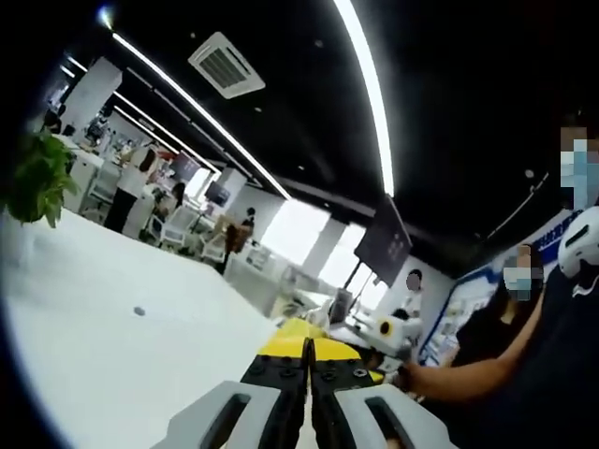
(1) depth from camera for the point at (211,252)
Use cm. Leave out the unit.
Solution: 277
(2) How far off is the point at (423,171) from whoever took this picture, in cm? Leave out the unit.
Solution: 223
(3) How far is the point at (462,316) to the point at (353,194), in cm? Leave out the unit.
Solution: 313
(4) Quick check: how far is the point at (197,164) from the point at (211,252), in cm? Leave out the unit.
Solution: 153
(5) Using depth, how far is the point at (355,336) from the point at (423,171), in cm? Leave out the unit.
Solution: 228
